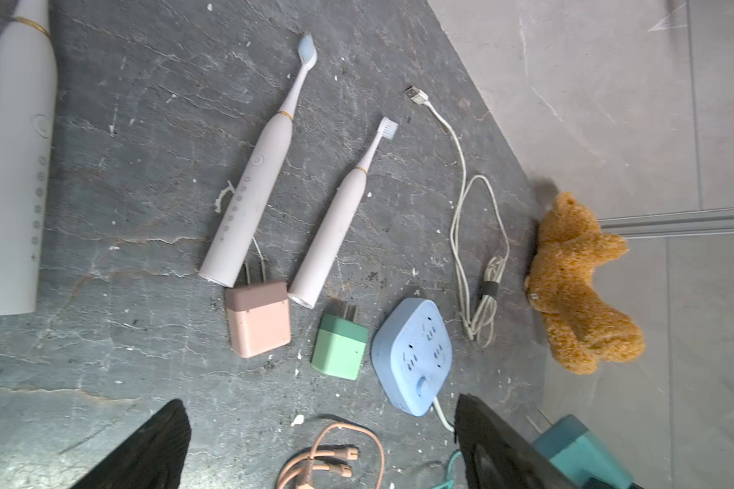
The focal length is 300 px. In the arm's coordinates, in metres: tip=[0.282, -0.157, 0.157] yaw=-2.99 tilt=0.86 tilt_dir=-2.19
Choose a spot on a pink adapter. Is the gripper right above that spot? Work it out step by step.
Pink adapter: at (258, 320)
Where the gripper would land: (194, 348)
Error right in the image ≈ 0.034 m
Error up in the image ≈ 0.018 m
Image right, in the arm's axes = (cos(yaw), sin(yaw)) = (cos(-2.99), sin(-2.99)) = (-0.989, -0.151)
Image up, in the arm's axes = (-sin(yaw), cos(yaw)) = (0.151, -0.989)
Move = error right · image right + error up · image up = 0.034 · (-0.989, -0.151) + 0.018 · (0.151, -0.989) = (-0.031, -0.023) m
New position = tip + move = (0.282, -0.157) + (-0.031, -0.023) = (0.251, -0.180) m
Length of the move = √((-0.031)² + (-0.023)²) = 0.039 m
Lined up (within 0.02 m)? 0.039 ≥ 0.02, so no
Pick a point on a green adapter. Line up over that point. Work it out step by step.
Green adapter: at (339, 348)
Where the gripper would land: (194, 348)
Error right in the image ≈ 0.110 m
Error up in the image ≈ -0.009 m
Image right, in the arm's axes = (cos(yaw), sin(yaw)) = (cos(-2.99), sin(-2.99)) = (-0.989, -0.151)
Image up, in the arm's axes = (-sin(yaw), cos(yaw)) = (0.151, -0.989)
Move = error right · image right + error up · image up = 0.110 · (-0.989, -0.151) + (-0.009) · (0.151, -0.989) = (-0.110, -0.008) m
New position = tip + move = (0.282, -0.157) + (-0.110, -0.008) = (0.172, -0.165) m
Length of the move = √((-0.110)² + (-0.008)²) = 0.110 m
Lined up before the move (within 0.02 m)? 0.110 ≥ 0.02, so no
